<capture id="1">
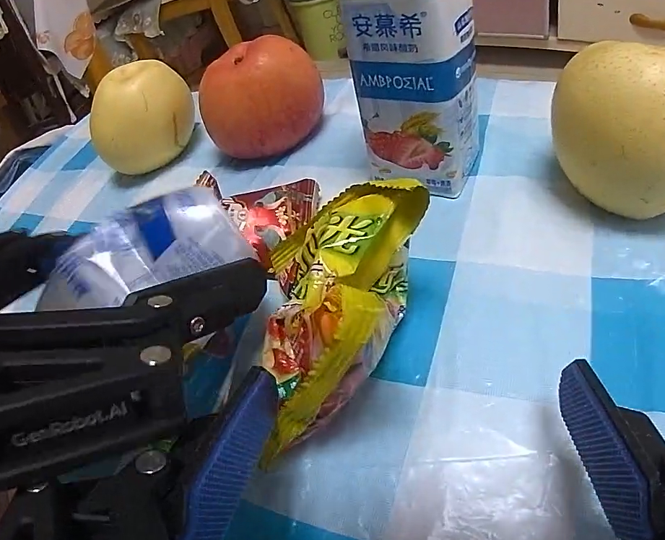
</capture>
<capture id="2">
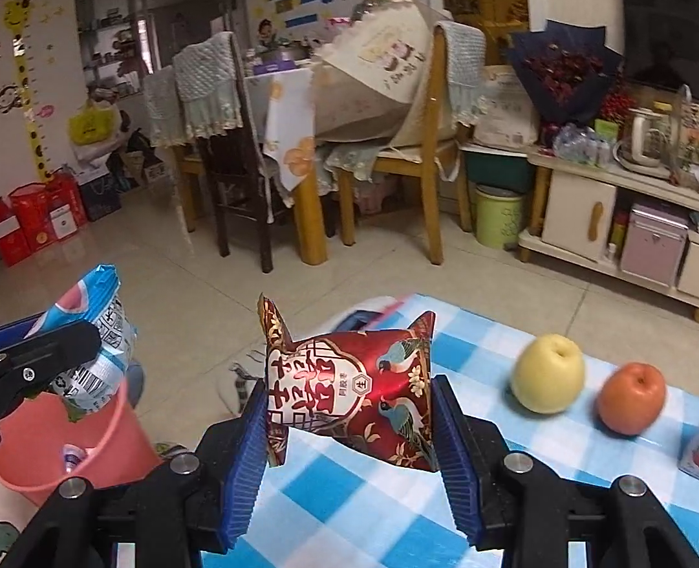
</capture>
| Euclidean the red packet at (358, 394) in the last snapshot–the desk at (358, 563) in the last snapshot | 247 mm. |
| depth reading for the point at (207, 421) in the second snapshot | 973 mm. |
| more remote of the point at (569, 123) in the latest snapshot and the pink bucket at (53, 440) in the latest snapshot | The point at (569, 123) in the latest snapshot. |
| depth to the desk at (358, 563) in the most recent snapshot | 261 mm. |
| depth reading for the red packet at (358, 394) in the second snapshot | 106 mm. |
